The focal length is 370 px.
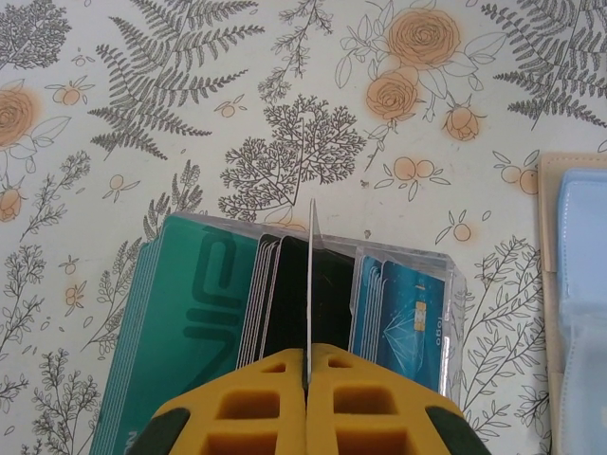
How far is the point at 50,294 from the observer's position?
0.641 ft

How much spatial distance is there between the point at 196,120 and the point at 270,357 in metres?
0.164

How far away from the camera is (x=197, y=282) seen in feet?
0.416

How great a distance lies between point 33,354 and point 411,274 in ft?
0.623

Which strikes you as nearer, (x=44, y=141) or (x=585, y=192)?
(x=585, y=192)

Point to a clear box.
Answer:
(322,251)

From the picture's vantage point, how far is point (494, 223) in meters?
0.179

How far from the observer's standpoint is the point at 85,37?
234 mm

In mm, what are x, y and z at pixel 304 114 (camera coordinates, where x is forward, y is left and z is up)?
(204, -3, 62)

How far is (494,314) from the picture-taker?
169 millimetres

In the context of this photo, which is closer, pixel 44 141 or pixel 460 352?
pixel 460 352

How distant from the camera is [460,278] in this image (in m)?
0.172

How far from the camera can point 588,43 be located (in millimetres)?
196

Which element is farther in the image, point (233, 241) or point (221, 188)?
point (221, 188)

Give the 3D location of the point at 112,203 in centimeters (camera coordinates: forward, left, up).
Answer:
(20.4, 10.3, 1.3)

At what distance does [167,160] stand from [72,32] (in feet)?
0.384

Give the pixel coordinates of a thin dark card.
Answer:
(311, 275)

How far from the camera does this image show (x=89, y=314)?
19.0 cm

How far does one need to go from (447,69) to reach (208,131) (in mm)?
135
